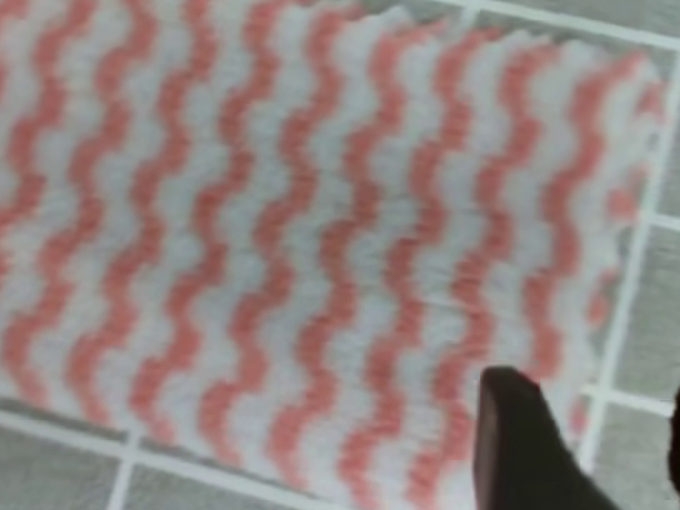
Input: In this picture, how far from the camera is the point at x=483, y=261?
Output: 17.4 cm
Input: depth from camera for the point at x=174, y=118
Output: 18.1 cm
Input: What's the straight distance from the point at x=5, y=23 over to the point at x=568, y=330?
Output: 15.1 cm
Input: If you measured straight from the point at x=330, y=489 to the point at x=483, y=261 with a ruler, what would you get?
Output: 6.2 cm
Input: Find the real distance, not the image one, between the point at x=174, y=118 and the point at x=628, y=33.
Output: 10.7 cm
